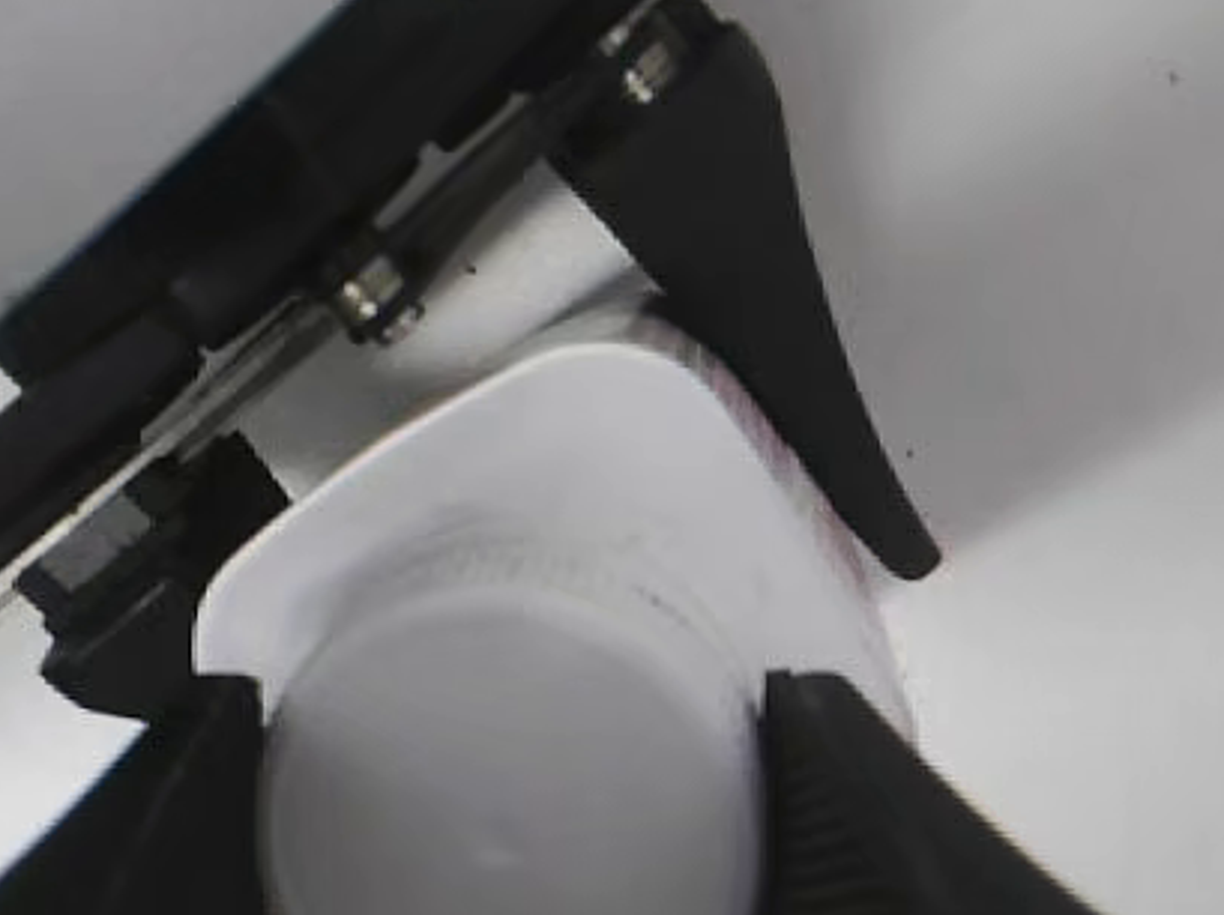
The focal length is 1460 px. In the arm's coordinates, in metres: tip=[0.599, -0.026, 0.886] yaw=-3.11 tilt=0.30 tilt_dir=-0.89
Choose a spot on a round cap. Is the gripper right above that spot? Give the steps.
Round cap: pixel (501, 835)
Spot straight below the gripper: (516, 787)
Error right in the image: about 0.002 m
Error up in the image: about 0.004 m
Image right, in the arm's axes = (cos(yaw), sin(yaw)) = (cos(-3.11), sin(-3.11)) = (-1.000, -0.032)
Image up, in the arm's axes = (-sin(yaw), cos(yaw)) = (0.032, -1.000)
Move = error right * image right + error up * image up = 0.002 * (-1.000, -0.032) + 0.004 * (0.032, -1.000) = (-0.002, -0.004) m
New position = tip + move = (0.599, -0.026) + (-0.002, -0.004) = (0.597, -0.030) m
Length of the move = sqrt((-0.002)^2 + (-0.004)^2) = 0.004 m
Lined up (within 0.02 m)? 0.004 < 0.02, so yes
